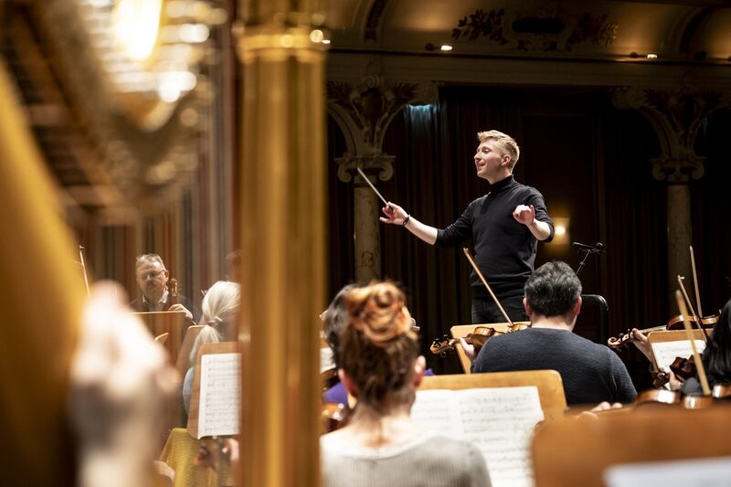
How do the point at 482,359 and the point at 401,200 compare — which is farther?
the point at 401,200

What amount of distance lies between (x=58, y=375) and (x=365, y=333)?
4.25 feet

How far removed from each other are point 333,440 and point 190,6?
1.18 metres

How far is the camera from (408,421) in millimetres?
1920

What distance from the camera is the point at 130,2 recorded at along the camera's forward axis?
0.84m

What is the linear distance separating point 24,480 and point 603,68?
10405 mm

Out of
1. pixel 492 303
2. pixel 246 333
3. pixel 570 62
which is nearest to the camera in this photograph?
pixel 246 333

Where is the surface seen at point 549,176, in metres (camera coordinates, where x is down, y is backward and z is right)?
(-0.79, -11.05, 2.19)

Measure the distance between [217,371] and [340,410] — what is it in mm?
925

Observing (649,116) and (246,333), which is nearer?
(246,333)

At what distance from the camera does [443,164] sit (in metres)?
10.7

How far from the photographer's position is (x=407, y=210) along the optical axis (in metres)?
10.7

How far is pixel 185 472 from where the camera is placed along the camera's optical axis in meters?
3.35

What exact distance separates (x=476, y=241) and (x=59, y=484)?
16.2ft

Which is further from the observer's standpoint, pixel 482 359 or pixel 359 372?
pixel 482 359

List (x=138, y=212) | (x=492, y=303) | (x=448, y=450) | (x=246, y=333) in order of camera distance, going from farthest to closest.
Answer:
(x=492, y=303) → (x=448, y=450) → (x=246, y=333) → (x=138, y=212)

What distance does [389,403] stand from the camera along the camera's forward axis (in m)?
1.91

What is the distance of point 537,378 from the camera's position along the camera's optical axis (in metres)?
2.59

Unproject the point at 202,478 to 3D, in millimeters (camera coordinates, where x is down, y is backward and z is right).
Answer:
(857, -3396, -595)

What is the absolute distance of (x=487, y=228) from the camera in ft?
17.5

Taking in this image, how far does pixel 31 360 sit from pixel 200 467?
278 centimetres

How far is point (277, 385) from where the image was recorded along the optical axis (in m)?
1.01

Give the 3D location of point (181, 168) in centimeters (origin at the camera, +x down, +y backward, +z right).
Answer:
(-7, -91, -18)
